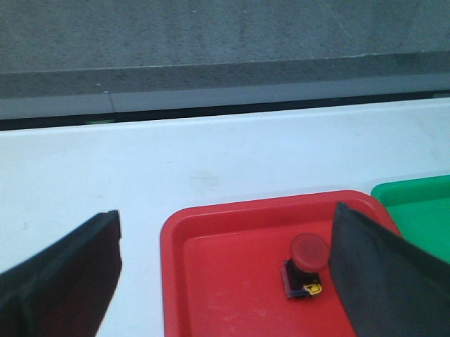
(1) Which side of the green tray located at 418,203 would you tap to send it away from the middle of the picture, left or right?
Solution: left
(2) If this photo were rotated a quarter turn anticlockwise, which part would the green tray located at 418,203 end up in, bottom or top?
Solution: top
